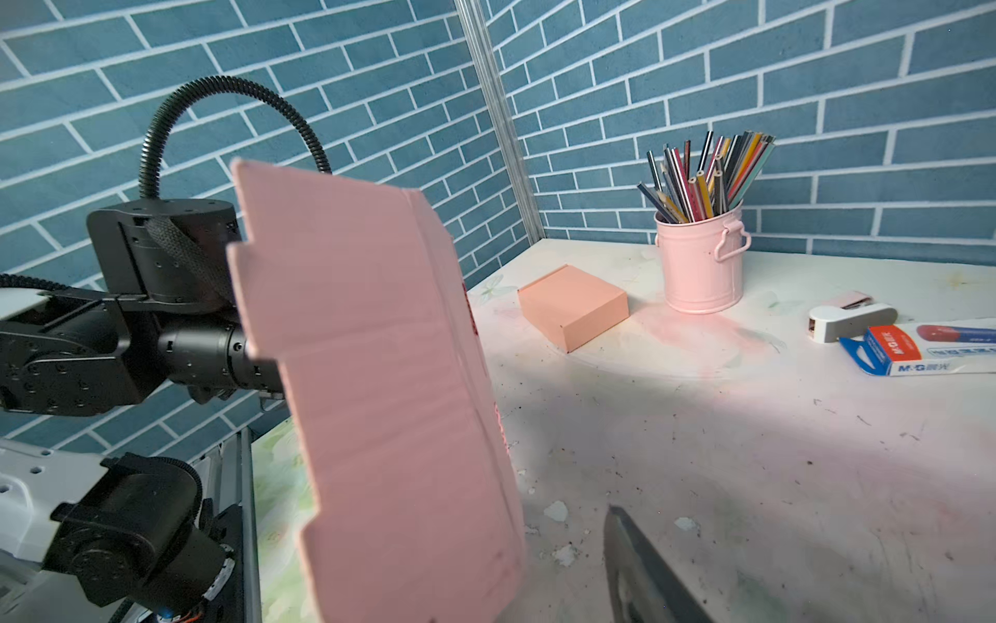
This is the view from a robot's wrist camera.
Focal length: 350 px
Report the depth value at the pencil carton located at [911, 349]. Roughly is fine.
30 centimetres

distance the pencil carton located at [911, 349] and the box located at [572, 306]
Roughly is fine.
32 centimetres

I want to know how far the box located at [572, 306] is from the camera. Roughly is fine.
49 centimetres

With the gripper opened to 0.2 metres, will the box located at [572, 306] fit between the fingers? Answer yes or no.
yes

